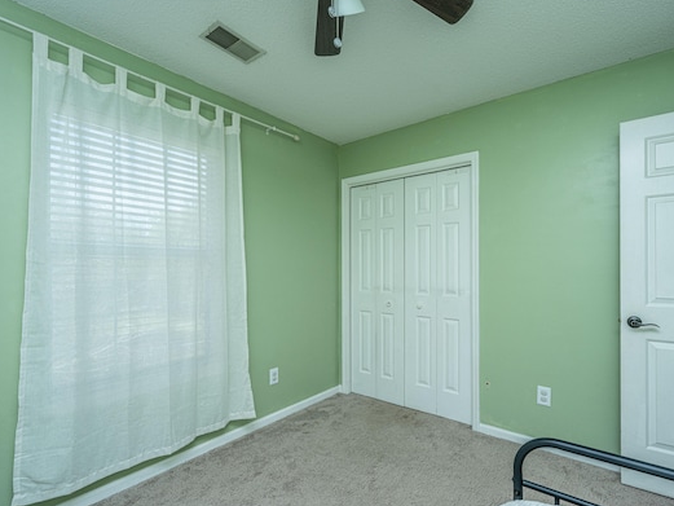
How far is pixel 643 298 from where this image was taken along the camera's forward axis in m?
1.72

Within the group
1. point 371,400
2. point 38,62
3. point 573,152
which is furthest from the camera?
point 371,400

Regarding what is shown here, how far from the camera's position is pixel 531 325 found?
2214 mm

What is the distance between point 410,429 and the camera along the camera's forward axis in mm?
2511

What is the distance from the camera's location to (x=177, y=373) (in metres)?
2.12

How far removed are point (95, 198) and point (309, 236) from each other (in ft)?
5.20

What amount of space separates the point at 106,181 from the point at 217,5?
103cm

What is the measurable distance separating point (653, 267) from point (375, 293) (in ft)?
6.52

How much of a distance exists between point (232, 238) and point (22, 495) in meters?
1.54

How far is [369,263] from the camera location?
3.19 m

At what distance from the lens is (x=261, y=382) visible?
2665 mm

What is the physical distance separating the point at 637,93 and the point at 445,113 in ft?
3.92

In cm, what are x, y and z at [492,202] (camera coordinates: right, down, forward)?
(113, -37, 239)

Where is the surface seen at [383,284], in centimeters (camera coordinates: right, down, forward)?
(44, 28, 308)

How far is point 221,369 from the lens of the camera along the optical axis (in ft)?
7.65

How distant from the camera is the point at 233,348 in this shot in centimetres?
242

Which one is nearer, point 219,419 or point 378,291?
point 219,419

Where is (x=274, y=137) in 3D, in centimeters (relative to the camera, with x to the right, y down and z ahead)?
(-48, -92, 279)

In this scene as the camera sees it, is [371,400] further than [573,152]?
Yes

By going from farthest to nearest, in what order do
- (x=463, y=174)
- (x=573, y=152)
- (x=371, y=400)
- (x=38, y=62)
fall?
(x=371, y=400)
(x=463, y=174)
(x=573, y=152)
(x=38, y=62)

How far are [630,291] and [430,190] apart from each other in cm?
150

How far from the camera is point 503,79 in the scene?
2.11m

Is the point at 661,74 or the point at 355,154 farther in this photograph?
the point at 355,154
